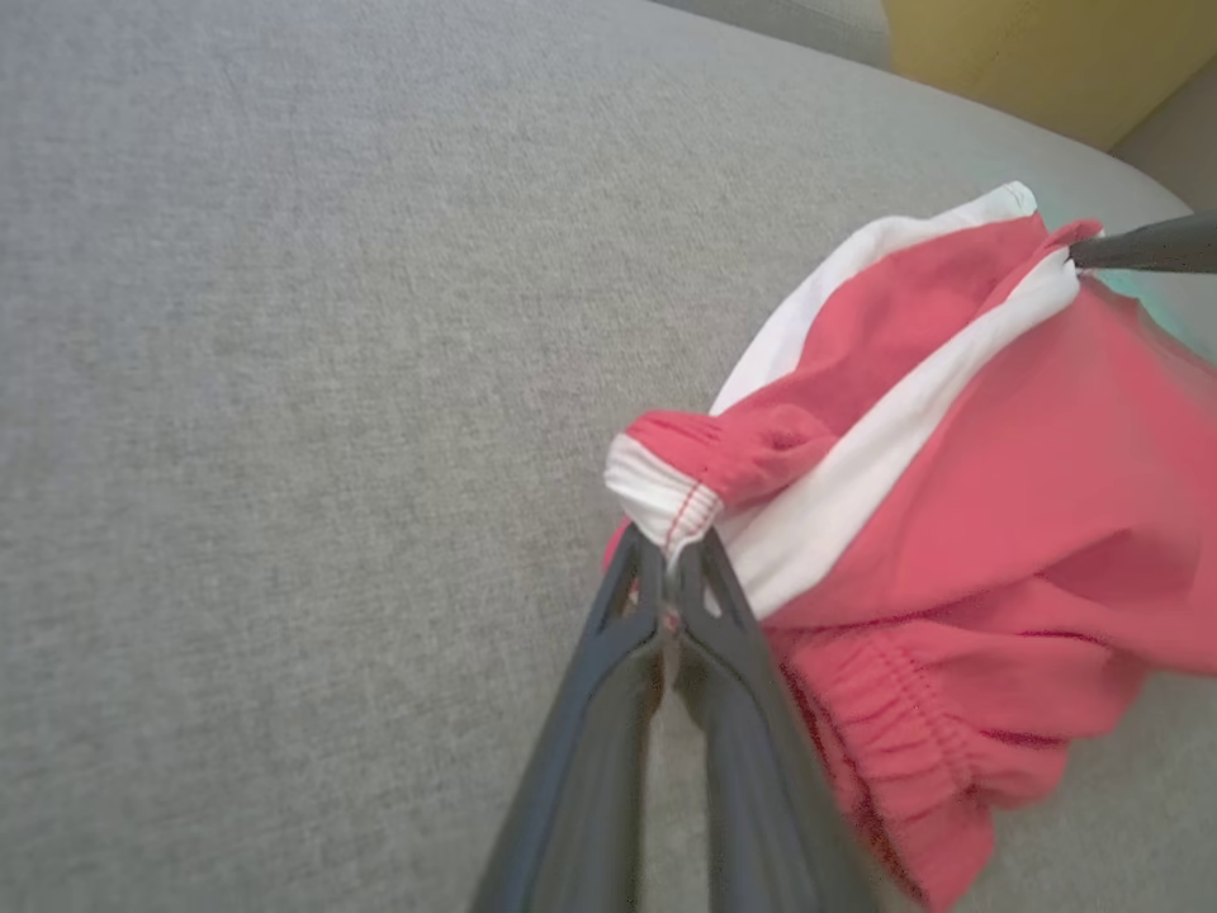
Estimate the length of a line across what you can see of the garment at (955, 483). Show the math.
Physical size ≈ 13.3 cm
Edge pixels: (798, 292), (1132, 699)
Apparent size = √((1132 − 798)² + (699 − 292)²) = 527 px
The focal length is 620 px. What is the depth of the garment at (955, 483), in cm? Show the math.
Depth = focal length × physical size / apparent size = 620 × 13.3 / 527 = 15.6 cm
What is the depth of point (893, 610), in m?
0.116
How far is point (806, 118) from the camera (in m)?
0.276
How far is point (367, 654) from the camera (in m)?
0.109
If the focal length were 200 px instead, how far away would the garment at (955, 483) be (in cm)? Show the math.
Depth = focal length × physical size / apparent size = 200 × 13.3 / 527 = 5.0 cm
